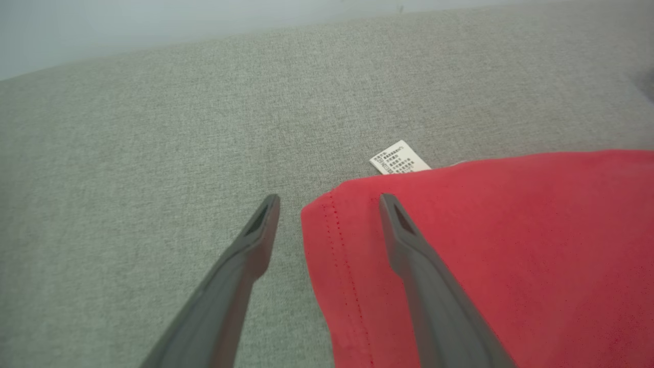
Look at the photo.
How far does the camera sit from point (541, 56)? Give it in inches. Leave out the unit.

7.3

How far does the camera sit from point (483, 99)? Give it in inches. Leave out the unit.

6.5

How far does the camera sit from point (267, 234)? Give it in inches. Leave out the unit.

3.4

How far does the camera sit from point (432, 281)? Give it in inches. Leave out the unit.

2.7

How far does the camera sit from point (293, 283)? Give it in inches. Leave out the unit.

4.7

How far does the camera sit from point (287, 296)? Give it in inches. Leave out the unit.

4.6

